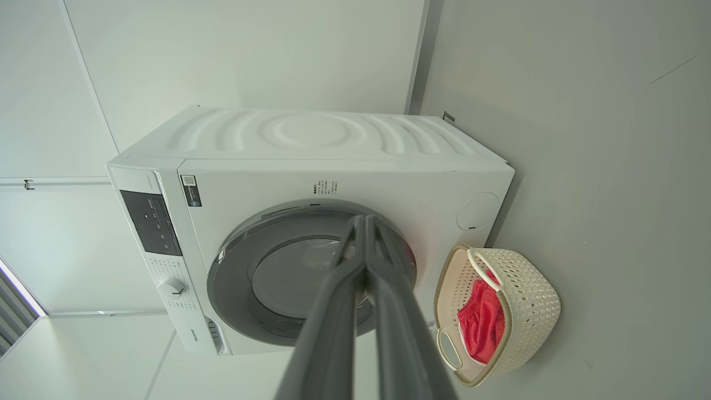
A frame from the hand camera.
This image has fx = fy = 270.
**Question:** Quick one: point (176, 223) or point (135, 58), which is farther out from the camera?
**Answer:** point (135, 58)

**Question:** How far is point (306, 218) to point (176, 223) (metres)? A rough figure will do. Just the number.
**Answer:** 0.27

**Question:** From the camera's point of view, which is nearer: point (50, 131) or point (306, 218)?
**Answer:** point (306, 218)

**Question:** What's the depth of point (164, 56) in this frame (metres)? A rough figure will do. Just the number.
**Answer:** 0.81

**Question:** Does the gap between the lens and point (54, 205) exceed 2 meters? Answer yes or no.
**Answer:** no

